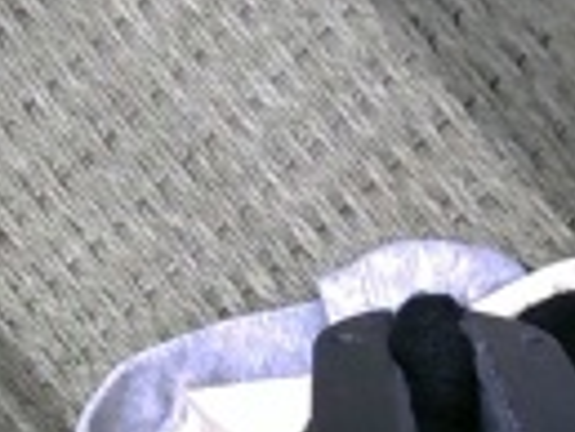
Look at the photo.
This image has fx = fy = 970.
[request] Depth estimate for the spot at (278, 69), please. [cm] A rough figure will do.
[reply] It's roughly 33 cm from the lens.
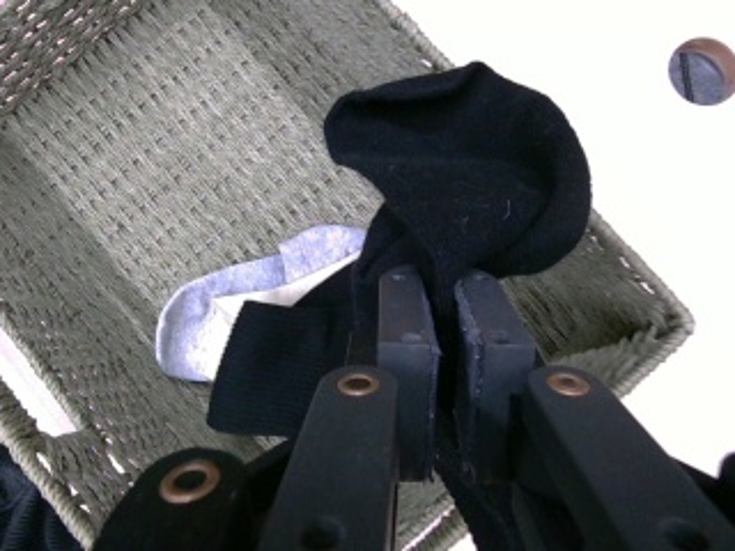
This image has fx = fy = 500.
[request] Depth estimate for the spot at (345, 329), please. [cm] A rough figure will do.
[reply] It's roughly 28 cm from the lens.
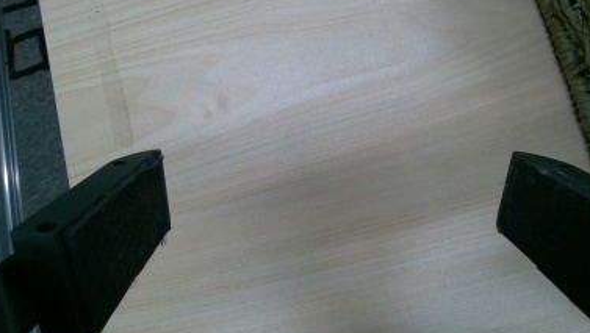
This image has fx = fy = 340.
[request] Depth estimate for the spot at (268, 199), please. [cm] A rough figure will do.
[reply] It's roughly 17 cm from the lens.
